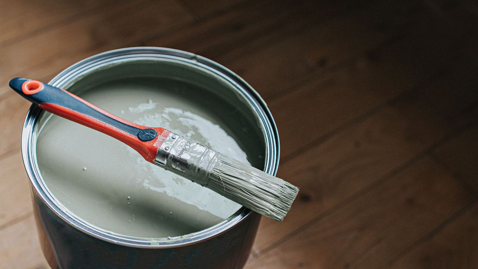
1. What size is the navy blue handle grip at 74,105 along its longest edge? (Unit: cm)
11.3 centimeters
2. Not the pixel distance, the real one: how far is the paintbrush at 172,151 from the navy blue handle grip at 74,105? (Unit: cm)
8.1 centimeters
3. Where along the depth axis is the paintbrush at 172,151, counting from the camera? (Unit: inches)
21.1 inches
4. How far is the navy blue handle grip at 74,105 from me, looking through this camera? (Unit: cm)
55.2 centimeters
